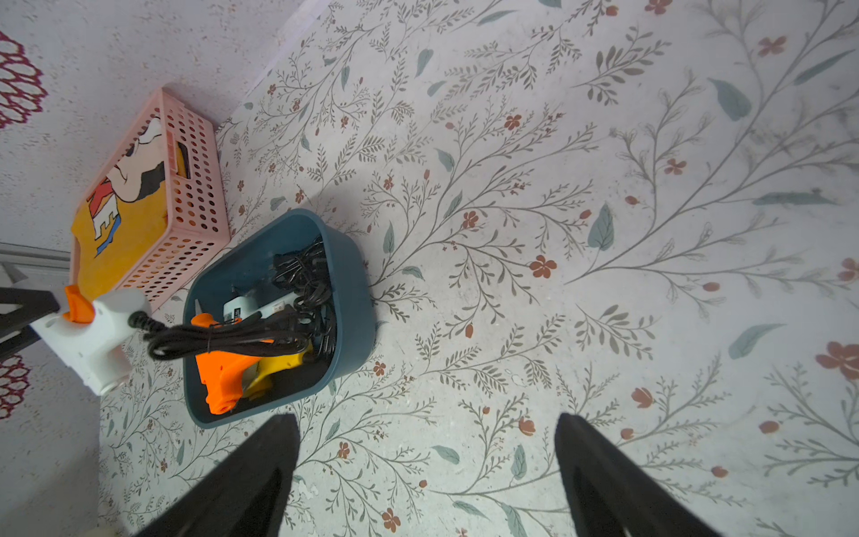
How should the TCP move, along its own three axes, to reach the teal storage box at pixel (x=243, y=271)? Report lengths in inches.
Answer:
9.0 in to the left, 3.4 in down, 10.3 in forward.
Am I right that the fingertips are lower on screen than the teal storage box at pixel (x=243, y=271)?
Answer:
Yes.
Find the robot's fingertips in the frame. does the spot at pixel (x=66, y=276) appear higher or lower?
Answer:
Higher.
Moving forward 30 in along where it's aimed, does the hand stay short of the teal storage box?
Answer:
No.
